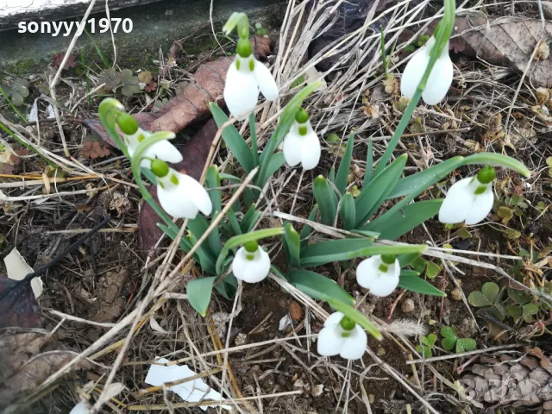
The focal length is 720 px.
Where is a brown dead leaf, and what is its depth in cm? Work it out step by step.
Pixel: (188, 167)
Edges: (140, 247), (214, 121)
Span in the image = √((214 − 140)² + (247 − 121)²) = 146 px
Actual span ≈ 9.2 cm
Depth = focal length × actual span / span in the image = 720 × 9.2 / 146 = 45.4 cm
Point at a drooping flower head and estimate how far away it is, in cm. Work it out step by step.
Pixel: (246, 75)
Edges: (241, 13), (247, 116)
Span in the image = √((247 − 241)² + (116 − 13)²) = 103 px
Actual span ≈ 4.8 cm
Depth = focal length × actual span / span in the image = 720 × 4.8 / 103 = 33.6 cm
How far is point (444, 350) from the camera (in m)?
0.43
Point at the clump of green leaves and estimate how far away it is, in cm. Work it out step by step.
Pixel: (511, 304)
Edges: (467, 299), (551, 305)
Span in the image = √((551 − 467)² + (305 − 299)²) = 84 px
Actual span ≈ 5.1 cm
Depth = focal length × actual span / span in the image = 720 × 5.1 / 84 = 43.7 cm
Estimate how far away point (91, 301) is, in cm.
43.6
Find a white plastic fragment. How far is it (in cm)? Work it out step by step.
Pixel: (185, 387)
Edges: (150, 367), (231, 407)
Span in the image = √((231 − 150)² + (407 − 367)²) = 90 px
Actual span ≈ 5.1 cm
Depth = focal length × actual span / span in the image = 720 × 5.1 / 90 = 40.8 cm
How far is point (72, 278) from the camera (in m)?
0.44
